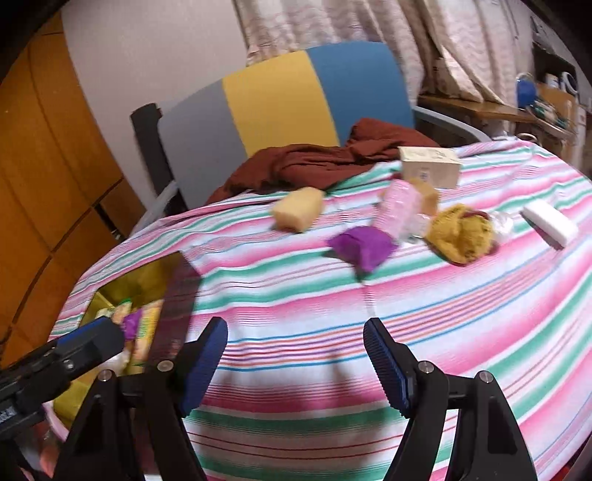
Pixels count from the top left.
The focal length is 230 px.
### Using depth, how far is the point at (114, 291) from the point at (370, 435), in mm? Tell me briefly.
approx 458 mm

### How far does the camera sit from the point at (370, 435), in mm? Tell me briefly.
Around 119 mm.

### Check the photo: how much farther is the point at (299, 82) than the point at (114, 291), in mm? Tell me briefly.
The point at (299, 82) is farther by 377 mm.

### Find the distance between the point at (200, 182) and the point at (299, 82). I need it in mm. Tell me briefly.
622 mm

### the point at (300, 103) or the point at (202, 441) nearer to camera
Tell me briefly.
the point at (202, 441)

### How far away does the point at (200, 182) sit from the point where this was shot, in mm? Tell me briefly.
That's 943 mm.

